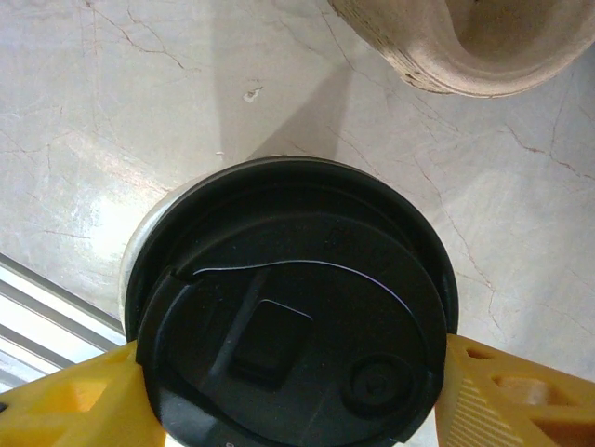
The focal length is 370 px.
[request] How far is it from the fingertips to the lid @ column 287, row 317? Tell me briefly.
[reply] 2.1 cm.
